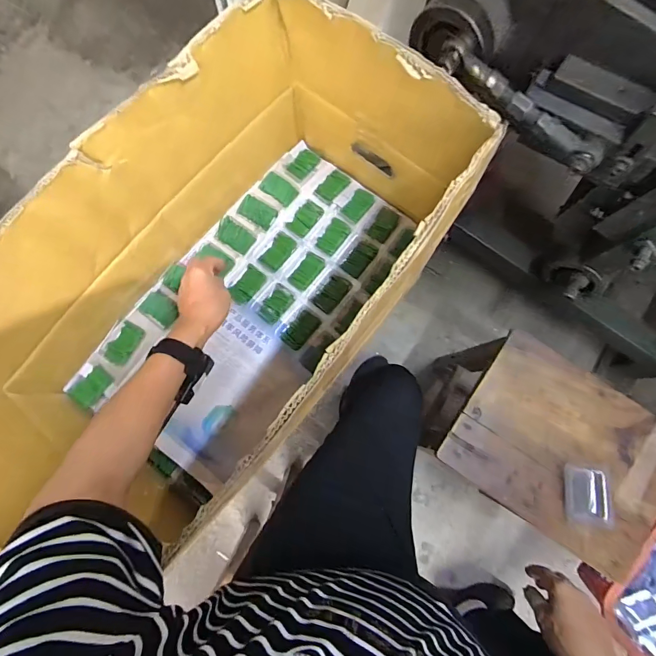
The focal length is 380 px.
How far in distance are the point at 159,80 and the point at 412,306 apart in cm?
88.1

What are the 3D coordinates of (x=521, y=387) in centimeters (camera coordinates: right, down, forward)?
(31.6, 9.7, 62.8)

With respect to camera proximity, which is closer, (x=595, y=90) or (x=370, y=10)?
(x=595, y=90)

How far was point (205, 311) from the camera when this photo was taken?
0.485 meters

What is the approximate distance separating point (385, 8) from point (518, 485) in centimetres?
99.4

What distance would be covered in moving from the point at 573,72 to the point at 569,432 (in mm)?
549

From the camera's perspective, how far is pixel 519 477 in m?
0.613

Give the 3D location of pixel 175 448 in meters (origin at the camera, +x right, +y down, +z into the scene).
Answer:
(-0.228, 0.181, 0.575)

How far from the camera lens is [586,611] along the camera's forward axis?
44.4cm

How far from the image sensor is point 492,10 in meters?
0.554

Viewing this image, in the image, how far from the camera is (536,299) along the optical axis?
117.7 centimetres

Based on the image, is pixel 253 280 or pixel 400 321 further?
pixel 400 321

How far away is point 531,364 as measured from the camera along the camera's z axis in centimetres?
63.7

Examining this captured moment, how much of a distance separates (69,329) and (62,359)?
0.181 ft

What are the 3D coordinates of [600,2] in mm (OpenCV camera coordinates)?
(353, -423, 498)

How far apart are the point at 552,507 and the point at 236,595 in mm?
509

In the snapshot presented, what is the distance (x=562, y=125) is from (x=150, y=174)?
577 millimetres

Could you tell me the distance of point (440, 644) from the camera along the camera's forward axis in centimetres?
33.0

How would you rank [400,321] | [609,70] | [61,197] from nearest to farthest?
1. [61,197]
2. [609,70]
3. [400,321]

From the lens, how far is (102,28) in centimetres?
123.6

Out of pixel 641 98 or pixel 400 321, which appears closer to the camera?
pixel 641 98

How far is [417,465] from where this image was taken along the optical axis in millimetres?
1076

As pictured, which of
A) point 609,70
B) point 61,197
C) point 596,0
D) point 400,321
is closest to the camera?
point 61,197
